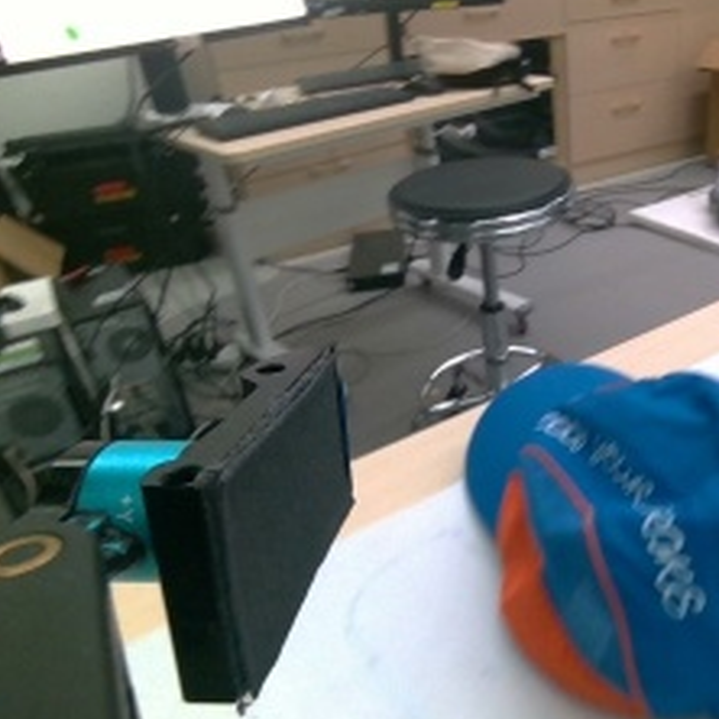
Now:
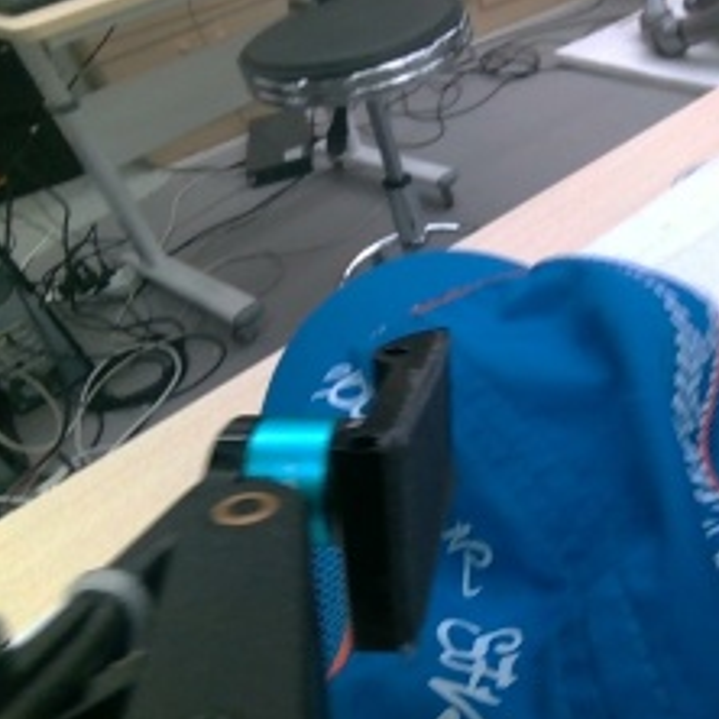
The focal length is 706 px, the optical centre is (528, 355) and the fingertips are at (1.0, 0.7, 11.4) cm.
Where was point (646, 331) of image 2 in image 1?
out of view
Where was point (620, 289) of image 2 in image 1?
[718, 388]
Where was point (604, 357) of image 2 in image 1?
[708, 414]
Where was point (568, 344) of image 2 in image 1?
[688, 408]
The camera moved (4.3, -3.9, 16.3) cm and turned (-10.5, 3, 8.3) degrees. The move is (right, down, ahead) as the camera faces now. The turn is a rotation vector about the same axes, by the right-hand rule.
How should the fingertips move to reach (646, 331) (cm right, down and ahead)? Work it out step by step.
Same point in image 1: out of view, so can't triangulate
Depth by eye ≈ 12.2 cm
Right of the camera = (x - centre x) × depth / focal length = (646 - 528) × 12.2 / 706 = 2.0 cm
Down from the camera = (y - centre y) × depth / focal length = (331 - 355) × 12.2 / 706 = -0.4 cm
Offset = (right, down, depth) - fingertips = (2.0, -0.4, 12.2) - (1.0, 0.7, 11.4) = (1.0, -1.1, 0.8) cm
Would the fingertips close on that exact spot? maybe
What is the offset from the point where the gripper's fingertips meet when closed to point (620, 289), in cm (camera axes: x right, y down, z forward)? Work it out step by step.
Same point in image 1: (718, 388)
Lens distortion: small
Without the rotation = (718, 388) rotated by (10.5, -3, -8.3) degrees = (674, 234)
Shift in y = 234 - 289 = -55 px
Pixels from centre = 234 - 355 = -121 px
Depth = (focal length × move down - pixels from centre × move ahead) / shift = (706 × (-3.9) - (-121) × 16.3) / (-55) = (-2753.4 - (-1972.3)) / (-55) = -781.1 / (-55) = 14.2 cm
Right of the camera = (x - centre x) × depth / focal length = (620 - 528) × 14.2 / 706 = 1.9 cm
Down from the camera = (y - centre y) × depth / focal length = (289 - 355) × 14.2 / 706 = -1.3 cm
Offset = (right, down, depth) - fingertips = (1.9, -1.3, 14.2) - (1.0, 0.7, 11.4) = (0.9, -2.0, 2.8) cm
Would the fingertips close on that exact spot? no
